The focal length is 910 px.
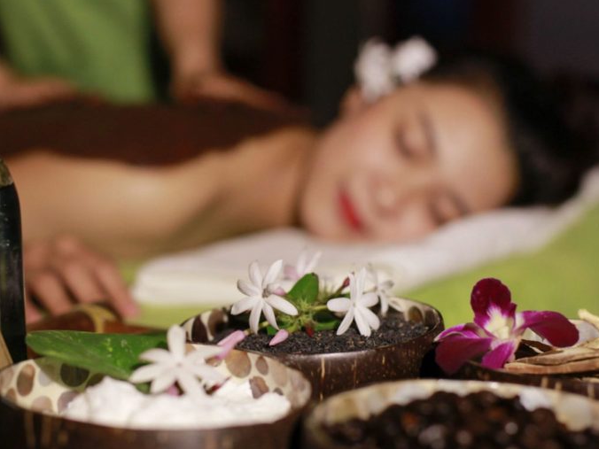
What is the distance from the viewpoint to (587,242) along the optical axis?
1.99 metres

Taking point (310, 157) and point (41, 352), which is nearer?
point (41, 352)

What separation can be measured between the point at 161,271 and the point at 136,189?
205 millimetres

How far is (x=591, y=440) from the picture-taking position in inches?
19.6

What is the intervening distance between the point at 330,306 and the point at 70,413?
0.21 m

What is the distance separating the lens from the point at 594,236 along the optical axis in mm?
2054

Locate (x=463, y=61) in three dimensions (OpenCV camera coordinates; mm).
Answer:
(380, -377, 2136)

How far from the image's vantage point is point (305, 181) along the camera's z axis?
1.93 m

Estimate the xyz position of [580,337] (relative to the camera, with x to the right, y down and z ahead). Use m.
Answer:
(0.22, 0.09, 0.73)

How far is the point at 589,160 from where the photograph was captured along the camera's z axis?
235 cm

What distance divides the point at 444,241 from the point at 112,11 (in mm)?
1289

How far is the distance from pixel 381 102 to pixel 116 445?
1.55 m

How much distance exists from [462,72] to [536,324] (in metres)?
1.47

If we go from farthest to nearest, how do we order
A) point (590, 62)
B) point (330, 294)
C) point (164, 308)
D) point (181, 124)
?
point (590, 62)
point (181, 124)
point (164, 308)
point (330, 294)

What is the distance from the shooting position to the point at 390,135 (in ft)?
6.05

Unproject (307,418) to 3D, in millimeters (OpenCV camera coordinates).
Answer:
(4, 108, 508)

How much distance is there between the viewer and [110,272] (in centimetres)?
129

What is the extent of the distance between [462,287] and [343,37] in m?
2.51

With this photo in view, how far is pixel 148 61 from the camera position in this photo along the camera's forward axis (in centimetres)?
260

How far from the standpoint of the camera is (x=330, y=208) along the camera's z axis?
1834mm

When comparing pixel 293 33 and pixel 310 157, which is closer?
pixel 310 157

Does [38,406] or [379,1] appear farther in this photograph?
[379,1]

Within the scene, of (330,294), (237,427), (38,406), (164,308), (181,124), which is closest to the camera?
(237,427)
